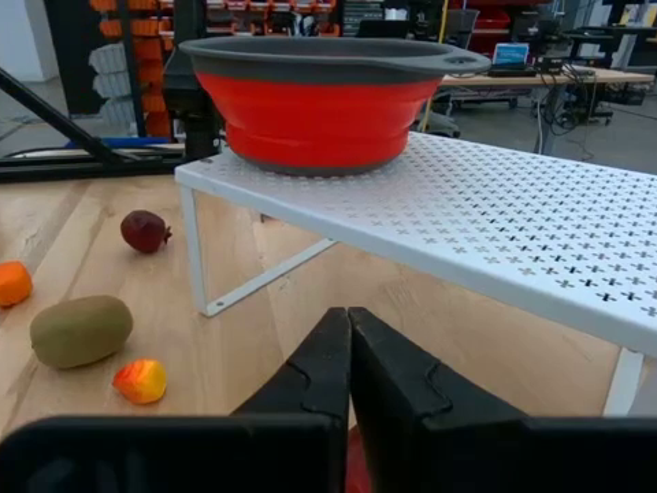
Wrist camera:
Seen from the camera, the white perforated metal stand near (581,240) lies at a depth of 9in.
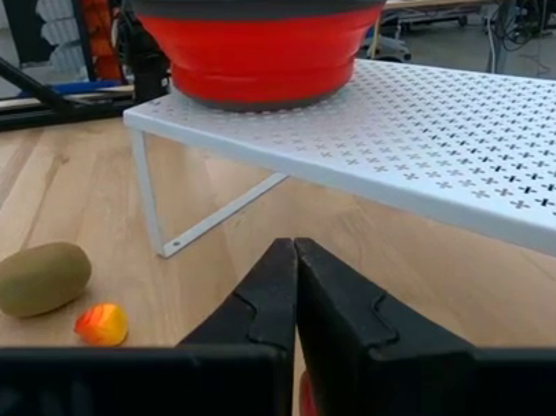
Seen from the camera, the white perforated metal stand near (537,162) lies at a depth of 9in.
